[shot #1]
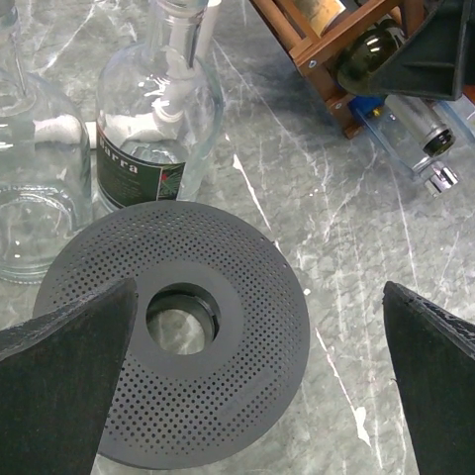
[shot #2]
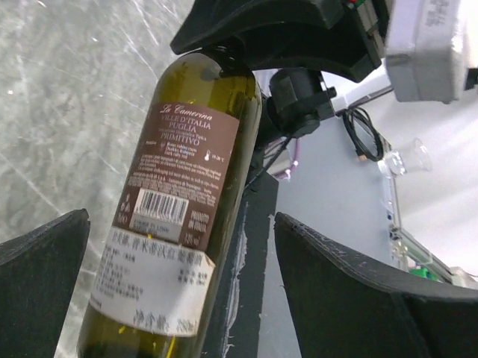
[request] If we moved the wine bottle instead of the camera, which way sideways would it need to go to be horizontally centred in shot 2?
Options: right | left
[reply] right
